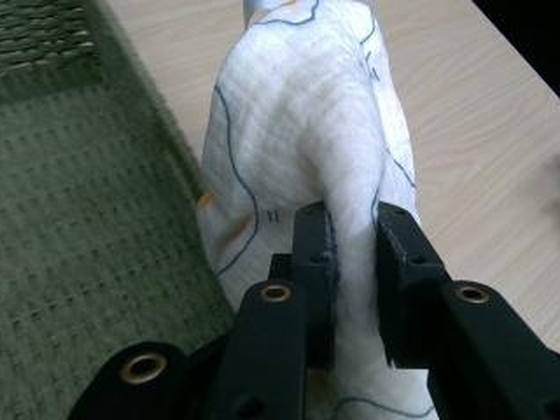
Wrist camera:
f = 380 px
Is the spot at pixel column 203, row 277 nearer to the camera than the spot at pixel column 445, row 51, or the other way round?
The spot at pixel column 203, row 277.
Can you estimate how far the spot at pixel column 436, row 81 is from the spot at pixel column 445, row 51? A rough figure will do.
6 centimeters.
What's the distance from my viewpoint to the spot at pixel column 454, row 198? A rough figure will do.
37 centimeters.
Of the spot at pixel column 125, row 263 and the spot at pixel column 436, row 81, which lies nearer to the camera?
The spot at pixel column 125, row 263.
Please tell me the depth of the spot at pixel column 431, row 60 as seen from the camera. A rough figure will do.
44 centimeters.
